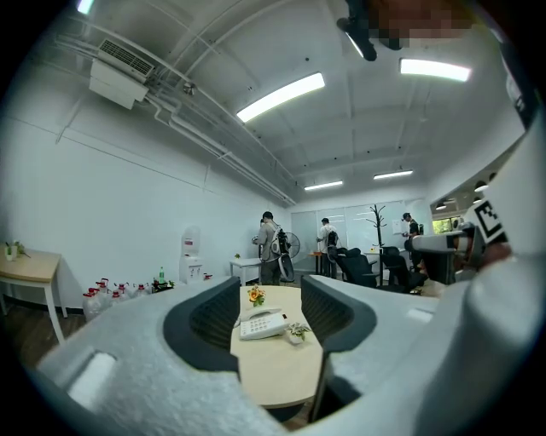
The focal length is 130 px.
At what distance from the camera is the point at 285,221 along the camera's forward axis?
5450mm

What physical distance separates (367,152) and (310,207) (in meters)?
2.92

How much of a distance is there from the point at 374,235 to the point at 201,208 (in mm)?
5259

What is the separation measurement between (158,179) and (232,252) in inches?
82.34

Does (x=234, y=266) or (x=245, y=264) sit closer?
(x=245, y=264)

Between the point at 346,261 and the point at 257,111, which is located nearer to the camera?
the point at 257,111

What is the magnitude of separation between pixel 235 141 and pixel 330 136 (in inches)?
96.82

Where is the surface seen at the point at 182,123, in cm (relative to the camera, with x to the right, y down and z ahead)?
(-133.1, -136.0, 142.6)

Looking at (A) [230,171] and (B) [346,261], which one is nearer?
(B) [346,261]

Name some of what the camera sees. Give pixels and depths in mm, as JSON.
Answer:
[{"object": "telephone", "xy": [263, 324], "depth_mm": 443}]

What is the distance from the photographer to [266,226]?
2.17m

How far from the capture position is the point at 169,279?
1589mm

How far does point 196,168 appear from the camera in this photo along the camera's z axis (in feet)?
7.26

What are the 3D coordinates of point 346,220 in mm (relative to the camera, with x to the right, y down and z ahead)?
(2753, 198, 4451)

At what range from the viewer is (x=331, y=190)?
16.283 ft

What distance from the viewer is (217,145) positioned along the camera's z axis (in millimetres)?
1988

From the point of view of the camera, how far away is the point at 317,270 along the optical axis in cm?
390.4

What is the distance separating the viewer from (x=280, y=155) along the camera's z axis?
3869 millimetres
